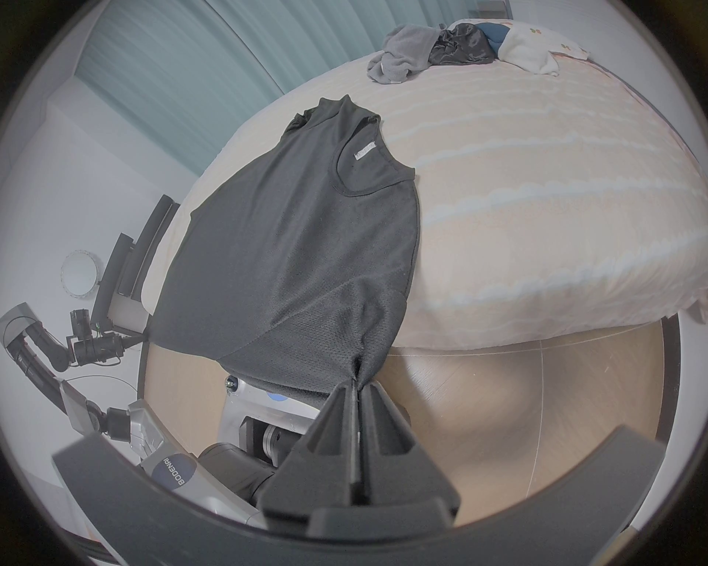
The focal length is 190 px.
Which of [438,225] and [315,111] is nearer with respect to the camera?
[438,225]

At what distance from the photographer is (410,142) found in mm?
196

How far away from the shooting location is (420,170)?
0.566ft

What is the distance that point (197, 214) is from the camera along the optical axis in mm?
458

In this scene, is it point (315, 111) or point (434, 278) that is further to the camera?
point (315, 111)

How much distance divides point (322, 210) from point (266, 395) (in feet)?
1.203

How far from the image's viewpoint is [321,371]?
0.121 metres

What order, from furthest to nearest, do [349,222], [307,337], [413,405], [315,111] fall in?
[413,405] → [315,111] → [349,222] → [307,337]

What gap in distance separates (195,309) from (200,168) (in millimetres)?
2688

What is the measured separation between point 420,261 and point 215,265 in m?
0.332

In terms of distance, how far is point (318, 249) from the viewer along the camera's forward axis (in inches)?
7.53

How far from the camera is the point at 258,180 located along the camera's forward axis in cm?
32.3

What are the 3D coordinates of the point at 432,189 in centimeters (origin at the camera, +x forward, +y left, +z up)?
(15.8, -7.3, 8.7)

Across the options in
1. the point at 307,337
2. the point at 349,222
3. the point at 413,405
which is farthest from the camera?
the point at 413,405

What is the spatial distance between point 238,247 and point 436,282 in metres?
0.285

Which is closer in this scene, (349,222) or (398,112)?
(349,222)

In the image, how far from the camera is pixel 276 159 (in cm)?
32.6

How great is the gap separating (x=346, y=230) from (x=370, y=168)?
0.089 m

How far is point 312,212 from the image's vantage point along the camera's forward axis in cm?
20.5

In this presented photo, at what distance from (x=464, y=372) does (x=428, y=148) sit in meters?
0.515

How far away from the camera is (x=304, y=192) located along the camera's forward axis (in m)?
0.240

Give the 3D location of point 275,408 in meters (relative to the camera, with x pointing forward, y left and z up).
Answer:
(0.316, 0.151, -0.245)

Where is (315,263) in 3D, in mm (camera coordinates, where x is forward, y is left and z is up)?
(188, 38, 20)
